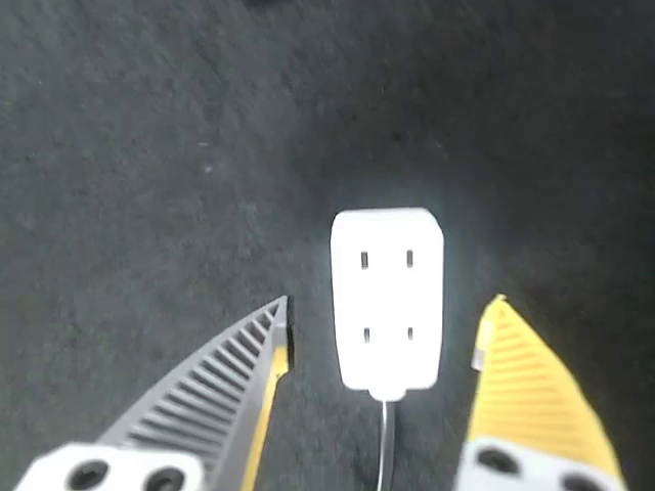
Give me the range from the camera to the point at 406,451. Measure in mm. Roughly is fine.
Around 159 millimetres.
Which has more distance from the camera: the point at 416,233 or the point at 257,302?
The point at 257,302.
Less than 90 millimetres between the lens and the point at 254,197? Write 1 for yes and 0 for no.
0
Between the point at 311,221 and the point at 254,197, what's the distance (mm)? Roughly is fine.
Around 19 millimetres.
